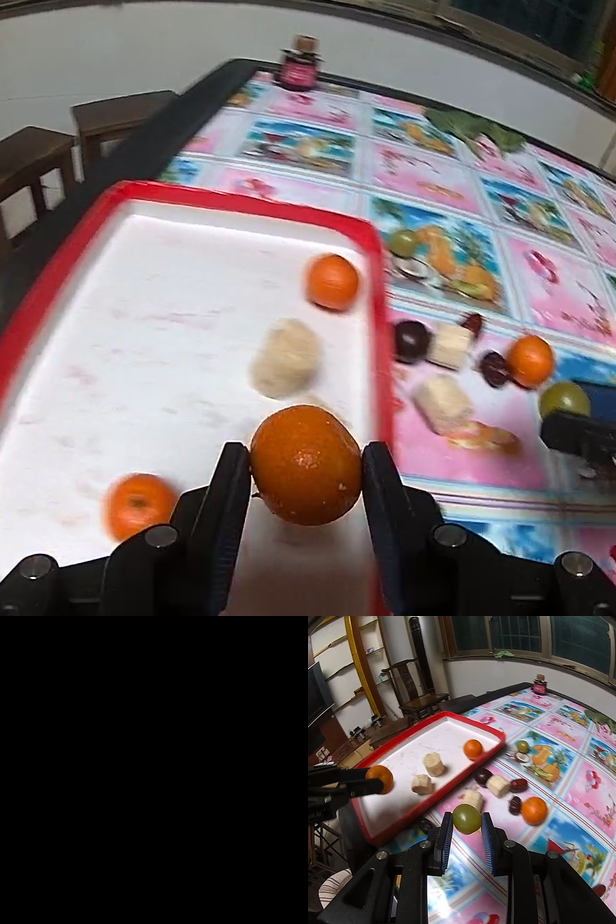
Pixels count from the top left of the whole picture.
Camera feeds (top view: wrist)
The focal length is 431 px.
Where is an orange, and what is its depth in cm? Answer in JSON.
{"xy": [305, 475], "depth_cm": 11.0}
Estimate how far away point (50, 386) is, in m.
0.211
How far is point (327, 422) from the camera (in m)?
0.121
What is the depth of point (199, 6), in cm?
104.2
